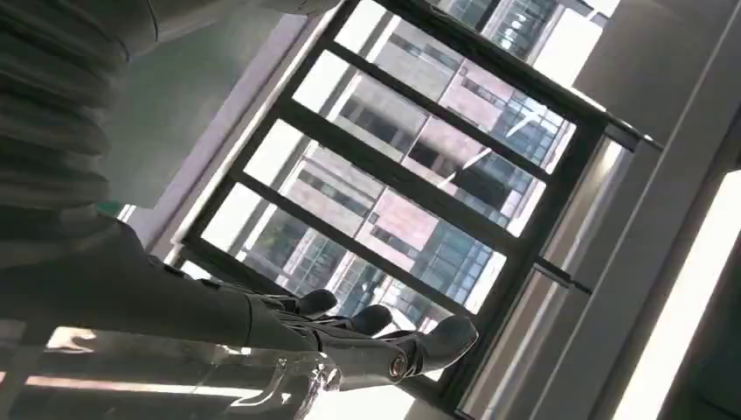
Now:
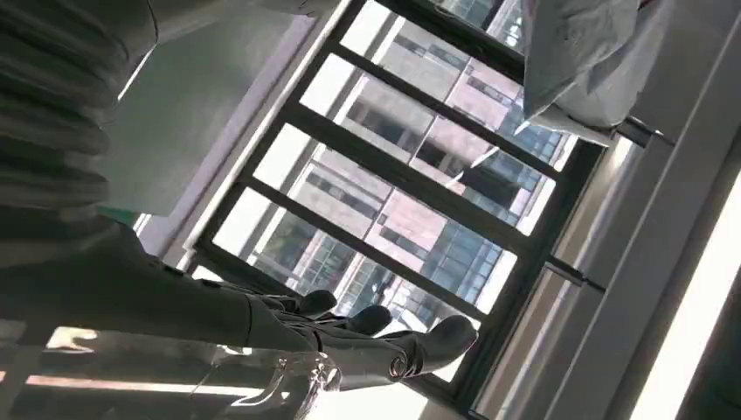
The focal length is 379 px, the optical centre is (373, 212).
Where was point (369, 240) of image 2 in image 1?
[360, 238]
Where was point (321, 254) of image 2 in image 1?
[311, 252]
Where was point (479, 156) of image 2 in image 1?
[471, 157]
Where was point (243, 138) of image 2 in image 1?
[235, 134]
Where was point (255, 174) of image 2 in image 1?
[246, 170]
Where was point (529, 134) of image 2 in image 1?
[521, 136]
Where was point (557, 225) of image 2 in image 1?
[547, 227]
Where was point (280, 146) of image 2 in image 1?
[271, 142]
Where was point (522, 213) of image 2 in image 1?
[512, 214]
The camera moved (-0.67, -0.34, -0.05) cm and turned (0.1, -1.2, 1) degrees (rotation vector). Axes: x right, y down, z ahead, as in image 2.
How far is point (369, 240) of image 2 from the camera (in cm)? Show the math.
Same point in image 1: (360, 238)
Lens distortion: small
With the camera's turn undone = (360, 238) rotated by (-0.1, 1.2, -1) degrees = (368, 239)
Parallax in x = 368 - 369 = -1 px, too small to triangulate
Depth ≈ 242.2 cm
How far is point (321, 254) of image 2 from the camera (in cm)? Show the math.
Same point in image 1: (311, 252)
Lens distortion: small
With the camera's turn undone = (311, 252) rotated by (-0.1, 1.2, -1) degrees = (320, 254)
Parallax in x = 320 - 321 = -1 px, too small to triangulate
Depth ≈ 235.9 cm
